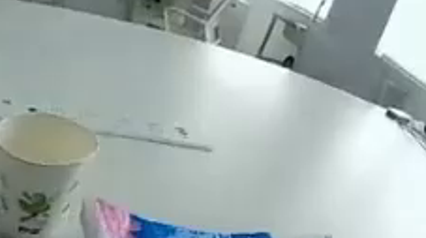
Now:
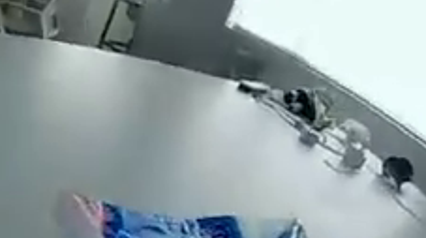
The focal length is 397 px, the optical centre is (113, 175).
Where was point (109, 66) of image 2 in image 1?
[283, 80]
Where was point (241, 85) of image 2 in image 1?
[388, 112]
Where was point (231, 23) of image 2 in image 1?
[380, 51]
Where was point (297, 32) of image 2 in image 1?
out of view
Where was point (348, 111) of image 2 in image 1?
out of view
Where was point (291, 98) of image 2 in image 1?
out of view
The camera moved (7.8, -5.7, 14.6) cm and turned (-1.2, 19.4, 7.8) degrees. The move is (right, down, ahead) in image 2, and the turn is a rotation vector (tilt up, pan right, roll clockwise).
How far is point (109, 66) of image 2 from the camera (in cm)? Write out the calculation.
Match in image 1: (283, 80)
Lens distortion: too large to triangulate
Depth by eye ≈ 93.2 cm
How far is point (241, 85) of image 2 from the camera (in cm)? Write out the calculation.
Match in image 1: (388, 112)
Lens distortion: too large to triangulate
Depth by eye ≈ 135.7 cm
